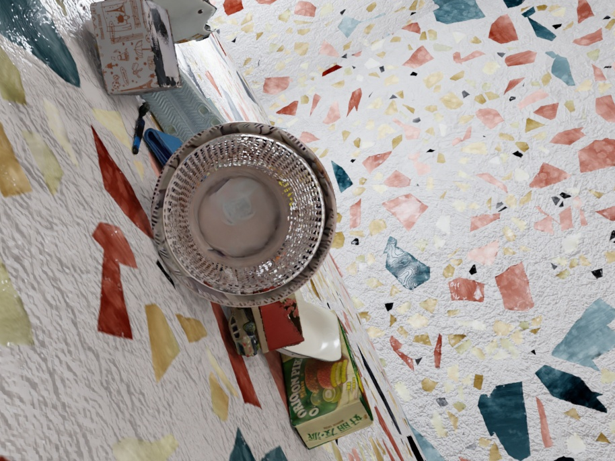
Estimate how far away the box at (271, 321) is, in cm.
92.0
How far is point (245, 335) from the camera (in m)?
0.832
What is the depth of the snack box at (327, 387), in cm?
102.0
